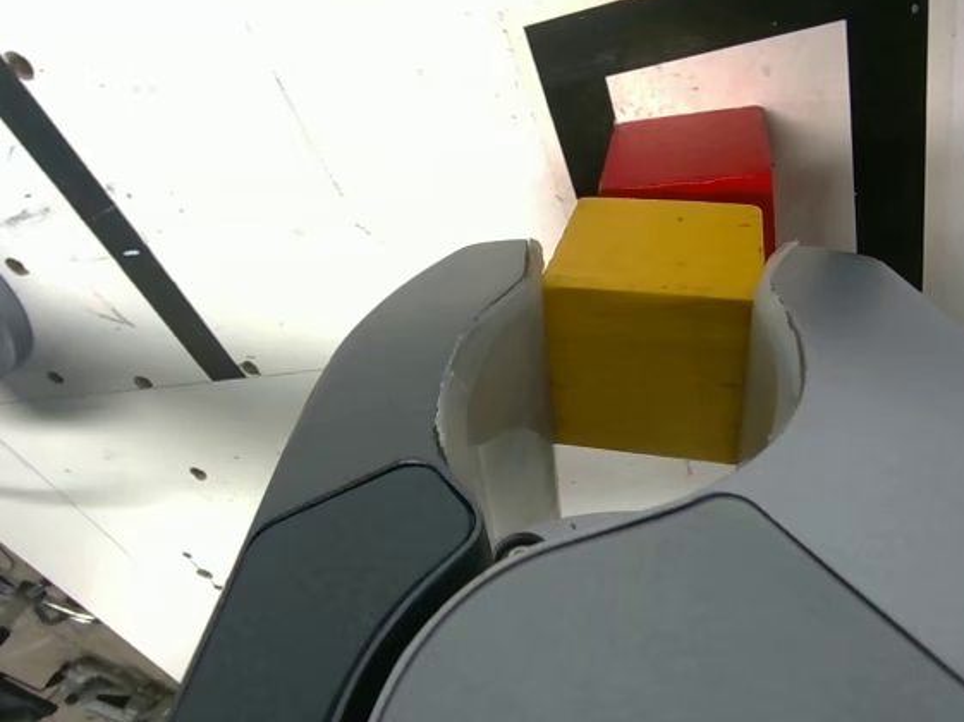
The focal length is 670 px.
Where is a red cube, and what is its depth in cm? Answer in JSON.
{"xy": [688, 169], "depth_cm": 15.8}
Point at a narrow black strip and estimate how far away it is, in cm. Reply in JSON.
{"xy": [103, 215], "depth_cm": 25.1}
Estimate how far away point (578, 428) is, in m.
0.127
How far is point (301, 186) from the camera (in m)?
0.225
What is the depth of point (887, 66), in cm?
16.8
